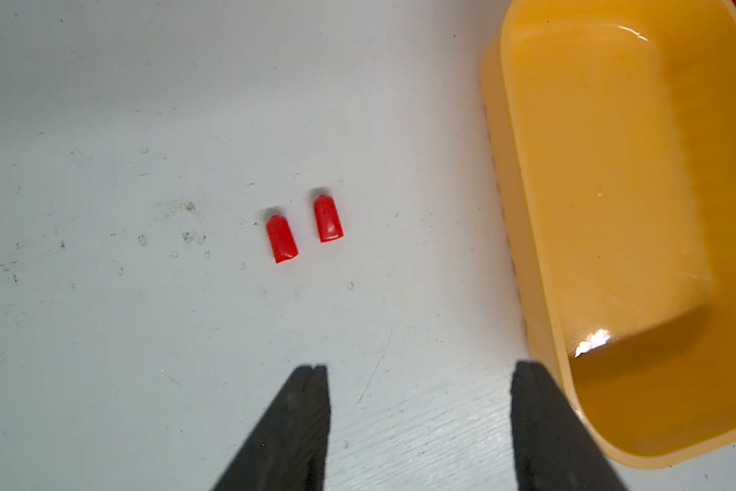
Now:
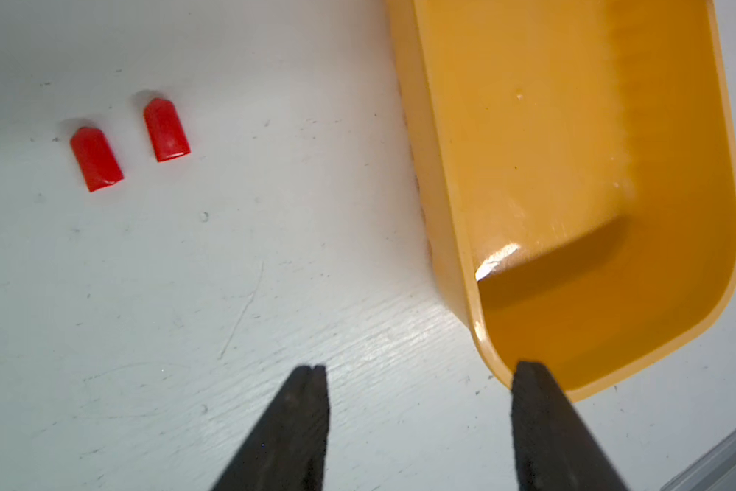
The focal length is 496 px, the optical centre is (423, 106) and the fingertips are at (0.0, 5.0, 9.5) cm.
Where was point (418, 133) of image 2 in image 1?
[513, 224]
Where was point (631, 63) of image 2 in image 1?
[700, 166]
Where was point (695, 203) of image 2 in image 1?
out of view
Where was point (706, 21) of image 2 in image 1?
out of view
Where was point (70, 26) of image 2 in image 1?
[268, 143]
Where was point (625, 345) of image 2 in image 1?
[705, 424]
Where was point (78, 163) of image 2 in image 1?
[270, 241]
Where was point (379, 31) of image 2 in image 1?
[483, 142]
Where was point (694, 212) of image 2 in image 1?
out of view
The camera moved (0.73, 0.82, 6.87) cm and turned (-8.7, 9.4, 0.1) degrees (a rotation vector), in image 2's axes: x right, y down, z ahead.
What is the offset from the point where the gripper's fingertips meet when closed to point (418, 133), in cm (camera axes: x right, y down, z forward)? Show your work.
Match in image 1: (513, 224)
Lens distortion: small, but non-square pixels can throw off triangulation
Depth by eye ≈ 23.3 cm
Right of the camera = (x - centre x) · depth / focal length = (418 - 423) · 23.3 / 496 = -0.2 cm
Down from the camera = (y - centre y) · depth / focal length = (133 - 106) · 23.3 / 496 = 1.3 cm
From the fingertips = (right, down, depth) - fingertips = (-0.2, 1.3, 23.3) - (0.0, 5.0, 9.5) = (-0.2, -3.7, 13.8) cm
Is that point where the fingertips would close? no
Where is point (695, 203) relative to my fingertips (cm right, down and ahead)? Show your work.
Match in image 1: out of view, so can't triangulate
Depth by eye ≈ 27.4 cm
Right of the camera ≈ 15.1 cm
Down from the camera ≈ 5.0 cm
From the fingertips = (right, down, depth) - fingertips = (15.1, 5.0, 27.4) - (0.0, 5.0, 9.5) = (15.1, 0.0, 17.9) cm
Is that point where the fingertips would close? no
